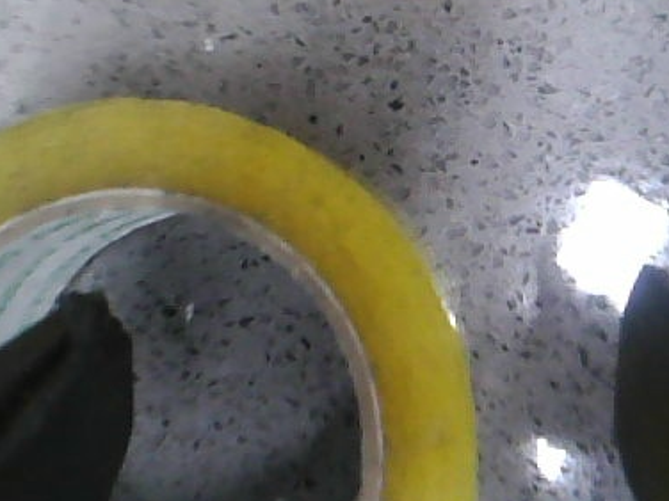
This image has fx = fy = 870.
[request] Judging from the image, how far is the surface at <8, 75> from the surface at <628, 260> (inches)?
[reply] Approx. 5.5 inches.
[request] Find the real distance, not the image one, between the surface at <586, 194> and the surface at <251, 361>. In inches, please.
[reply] Approx. 3.1 inches.
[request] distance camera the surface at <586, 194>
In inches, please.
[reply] Approx. 7.1 inches.
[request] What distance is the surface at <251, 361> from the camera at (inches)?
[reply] Approx. 7.5 inches.
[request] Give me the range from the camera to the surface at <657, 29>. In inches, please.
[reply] Approx. 6.9 inches.
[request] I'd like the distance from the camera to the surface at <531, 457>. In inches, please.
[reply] Approx. 7.2 inches.
